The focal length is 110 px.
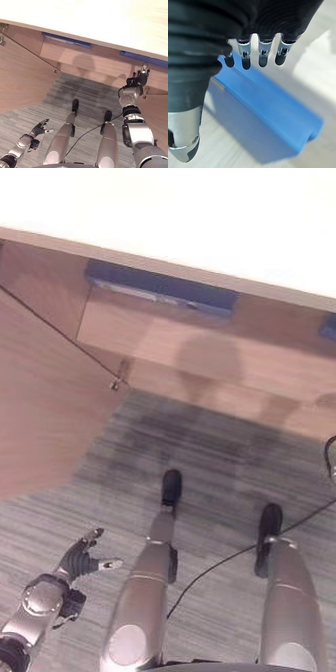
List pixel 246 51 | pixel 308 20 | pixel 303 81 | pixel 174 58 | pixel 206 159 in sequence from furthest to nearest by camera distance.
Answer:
pixel 206 159, pixel 303 81, pixel 246 51, pixel 308 20, pixel 174 58

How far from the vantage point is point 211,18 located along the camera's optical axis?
0.140 ft

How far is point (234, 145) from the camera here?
1.084ft

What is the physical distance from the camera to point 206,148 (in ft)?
0.99

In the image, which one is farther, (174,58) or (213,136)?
(213,136)

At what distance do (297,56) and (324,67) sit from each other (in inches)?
1.72

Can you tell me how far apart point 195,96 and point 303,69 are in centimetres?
19.7

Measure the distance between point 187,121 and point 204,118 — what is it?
1.054 ft

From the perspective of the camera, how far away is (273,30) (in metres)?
0.07

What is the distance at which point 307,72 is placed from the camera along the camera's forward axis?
20.9 centimetres

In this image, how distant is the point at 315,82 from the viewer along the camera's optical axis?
210 mm

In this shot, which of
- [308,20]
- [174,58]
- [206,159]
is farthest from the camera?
[206,159]

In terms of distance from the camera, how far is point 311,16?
0.220ft

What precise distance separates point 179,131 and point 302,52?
0.658 ft

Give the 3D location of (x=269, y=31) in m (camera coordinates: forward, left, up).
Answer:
(0.075, -0.011, 0.034)

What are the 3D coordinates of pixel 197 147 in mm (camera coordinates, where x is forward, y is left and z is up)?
(97, 52, -60)

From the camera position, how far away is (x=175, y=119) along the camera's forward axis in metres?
0.06

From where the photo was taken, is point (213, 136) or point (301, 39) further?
point (213, 136)

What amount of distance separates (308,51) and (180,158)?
0.22 metres

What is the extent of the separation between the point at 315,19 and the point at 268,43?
0.272ft

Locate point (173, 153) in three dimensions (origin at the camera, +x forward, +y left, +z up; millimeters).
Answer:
(86, 68, -61)

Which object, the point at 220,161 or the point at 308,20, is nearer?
the point at 308,20

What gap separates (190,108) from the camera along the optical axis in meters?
0.06
